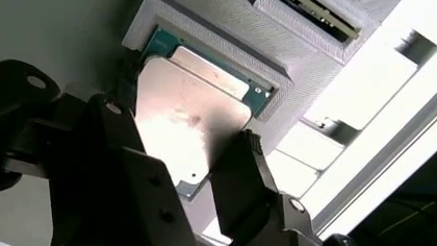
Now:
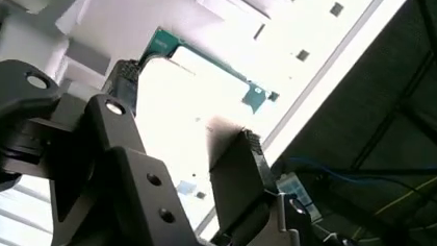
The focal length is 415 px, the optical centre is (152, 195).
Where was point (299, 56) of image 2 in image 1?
[337, 139]
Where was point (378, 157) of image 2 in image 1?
hidden
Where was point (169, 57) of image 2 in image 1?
moved
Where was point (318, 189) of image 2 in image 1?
hidden
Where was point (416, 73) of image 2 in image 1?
hidden
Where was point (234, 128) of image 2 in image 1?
moved
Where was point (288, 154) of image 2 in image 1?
hidden
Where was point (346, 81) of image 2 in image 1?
hidden
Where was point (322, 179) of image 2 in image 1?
hidden
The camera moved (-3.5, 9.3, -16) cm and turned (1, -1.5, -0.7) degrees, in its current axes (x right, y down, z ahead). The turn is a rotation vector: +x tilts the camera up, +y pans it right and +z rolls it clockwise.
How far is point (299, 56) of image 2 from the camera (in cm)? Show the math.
In image 1: (337, 139)
Lens distortion: small
With the camera's turn undone = (337, 139) rotated by (-1, 1.5, 0.7) degrees = (350, 148)
Disparity in y = 148 - 56 = 92 px
Pixels from centre = 148 - 195 = -47 px
Depth = (focal length × move down - pixels from centre × move ahead) / disparity = (415 × 9.3 - (-47) × (-16)) / 92 = (3859.5 - 752) / 92 = 3107.5 / 92 = 33.8 cm
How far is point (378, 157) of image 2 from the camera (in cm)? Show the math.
In image 1: hidden, so can't triangulate
Depth by eye ≈ 130.9 cm
